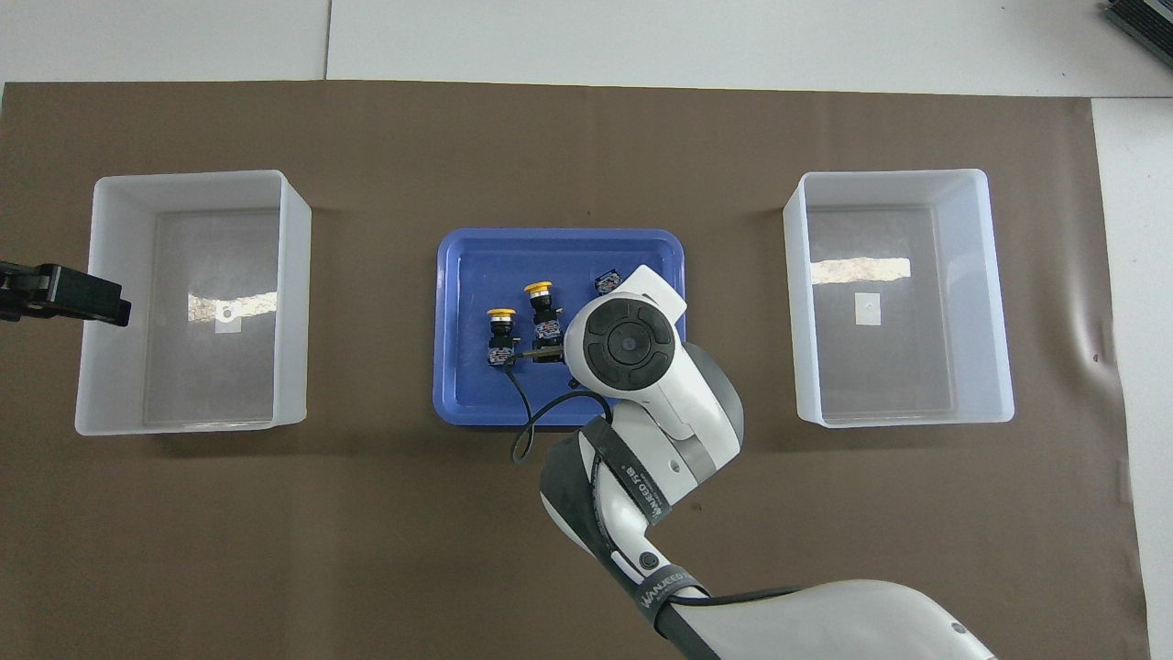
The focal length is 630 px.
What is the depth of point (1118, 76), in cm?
93.8
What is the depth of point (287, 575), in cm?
81.9
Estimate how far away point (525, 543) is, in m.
0.845
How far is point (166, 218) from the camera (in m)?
0.893
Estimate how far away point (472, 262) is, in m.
0.889
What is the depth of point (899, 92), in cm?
93.5
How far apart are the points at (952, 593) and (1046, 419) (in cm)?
27.1
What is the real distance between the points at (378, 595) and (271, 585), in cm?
13.8
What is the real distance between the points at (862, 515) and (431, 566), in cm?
58.5
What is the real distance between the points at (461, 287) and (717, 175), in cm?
40.3
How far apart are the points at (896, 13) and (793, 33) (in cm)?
16.9
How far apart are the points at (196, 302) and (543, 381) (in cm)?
50.0
